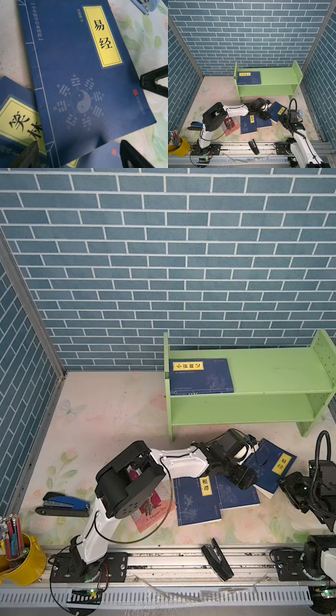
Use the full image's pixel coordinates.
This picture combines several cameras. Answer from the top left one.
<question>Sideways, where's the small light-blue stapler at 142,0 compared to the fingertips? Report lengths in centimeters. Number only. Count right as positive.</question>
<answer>+13.7</answer>
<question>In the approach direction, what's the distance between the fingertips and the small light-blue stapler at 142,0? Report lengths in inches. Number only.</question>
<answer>7.9</answer>
